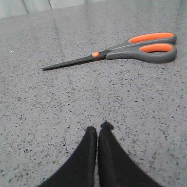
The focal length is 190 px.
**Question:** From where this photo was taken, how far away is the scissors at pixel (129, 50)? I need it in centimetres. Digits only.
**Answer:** 26.7

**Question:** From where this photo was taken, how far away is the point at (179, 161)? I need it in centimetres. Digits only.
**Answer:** 13.8

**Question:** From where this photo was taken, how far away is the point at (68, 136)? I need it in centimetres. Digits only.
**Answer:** 17.3

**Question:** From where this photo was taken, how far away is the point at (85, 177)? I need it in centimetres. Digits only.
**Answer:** 6.7

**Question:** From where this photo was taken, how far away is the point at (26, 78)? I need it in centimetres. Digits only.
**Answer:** 26.8

